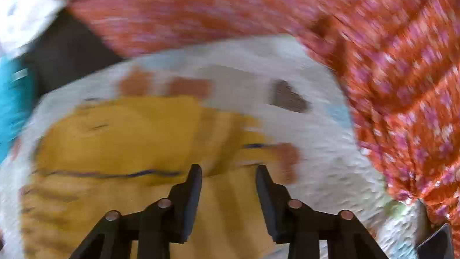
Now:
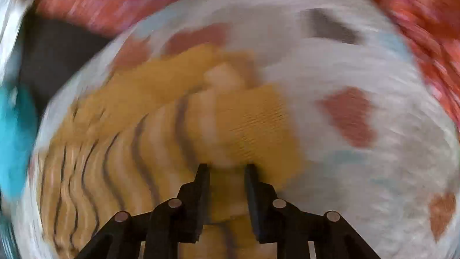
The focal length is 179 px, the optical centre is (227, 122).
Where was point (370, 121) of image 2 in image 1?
[296, 168]
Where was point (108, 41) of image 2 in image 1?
[117, 61]
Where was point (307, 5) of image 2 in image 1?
[277, 74]
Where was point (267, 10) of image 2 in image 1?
[244, 76]
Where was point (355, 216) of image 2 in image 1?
hidden
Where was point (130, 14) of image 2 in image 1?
[141, 45]
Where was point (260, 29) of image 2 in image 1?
[234, 91]
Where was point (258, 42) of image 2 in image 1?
[229, 101]
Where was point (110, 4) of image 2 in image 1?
[128, 31]
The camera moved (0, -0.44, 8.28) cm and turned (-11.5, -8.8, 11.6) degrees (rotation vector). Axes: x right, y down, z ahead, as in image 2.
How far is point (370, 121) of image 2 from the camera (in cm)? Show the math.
In image 1: (296, 168)
Lens distortion: too large to triangulate
Depth by eye ≈ 12.6 cm
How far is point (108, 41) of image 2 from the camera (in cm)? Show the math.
In image 1: (117, 61)
Lens distortion: too large to triangulate
Depth by eye ≈ 27.3 cm
